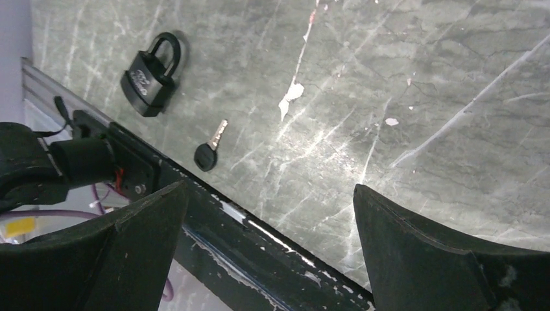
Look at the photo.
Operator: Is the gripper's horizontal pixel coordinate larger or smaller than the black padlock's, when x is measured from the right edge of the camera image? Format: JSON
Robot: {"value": "smaller"}
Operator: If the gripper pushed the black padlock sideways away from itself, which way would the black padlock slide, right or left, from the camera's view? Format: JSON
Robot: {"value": "left"}
